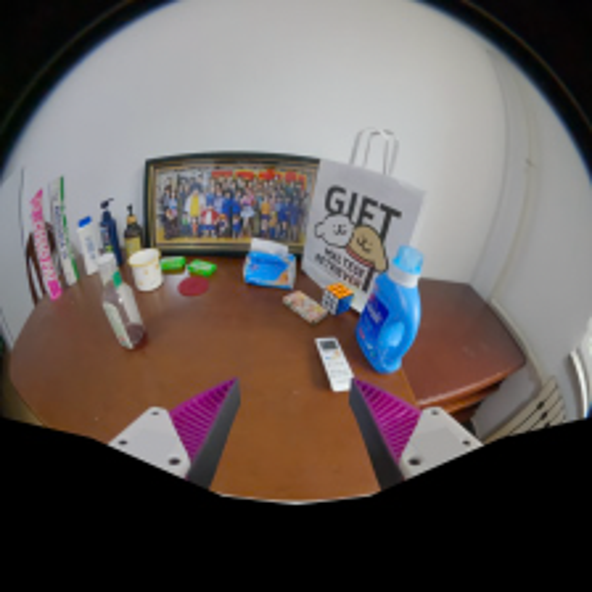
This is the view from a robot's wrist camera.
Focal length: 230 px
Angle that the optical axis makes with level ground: 36 degrees
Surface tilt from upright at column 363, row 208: 1 degree
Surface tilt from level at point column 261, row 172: 78 degrees
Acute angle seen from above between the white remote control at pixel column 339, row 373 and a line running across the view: 80 degrees
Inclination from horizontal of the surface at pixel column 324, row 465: 0 degrees
